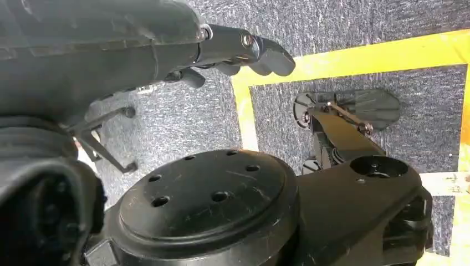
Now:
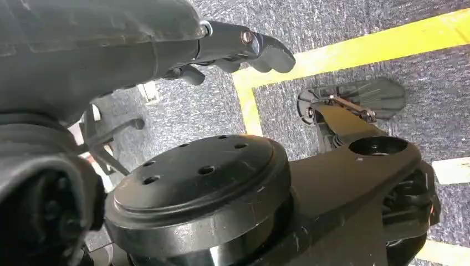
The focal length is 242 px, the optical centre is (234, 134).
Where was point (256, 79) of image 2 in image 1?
[253, 78]
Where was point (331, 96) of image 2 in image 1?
[328, 103]
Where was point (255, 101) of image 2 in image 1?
[251, 100]
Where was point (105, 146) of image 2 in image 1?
[92, 132]
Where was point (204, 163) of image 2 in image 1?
[216, 187]
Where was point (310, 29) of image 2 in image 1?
[313, 33]
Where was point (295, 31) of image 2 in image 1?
[298, 33]
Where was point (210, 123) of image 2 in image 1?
[203, 118]
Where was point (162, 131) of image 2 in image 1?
[153, 122]
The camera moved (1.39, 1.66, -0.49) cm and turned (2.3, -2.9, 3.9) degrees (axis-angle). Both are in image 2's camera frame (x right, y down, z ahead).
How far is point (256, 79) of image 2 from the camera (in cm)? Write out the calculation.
Match in image 1: (253, 78)
Lens distortion: small
Without the rotation = (253, 78) rotated by (-2.3, 2.9, -3.9) degrees = (262, 86)
Shift in y = 86 - 79 = 7 px, too small to triangulate
Depth: about 52.5 cm
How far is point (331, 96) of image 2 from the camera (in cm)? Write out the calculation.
Match in image 1: (328, 103)
Lens distortion: small
Without the rotation = (328, 103) rotated by (-2.3, 2.9, -3.9) degrees = (340, 105)
Shift in x = 340 - 331 = 9 px, too small to triangulate
Depth: about 41.6 cm
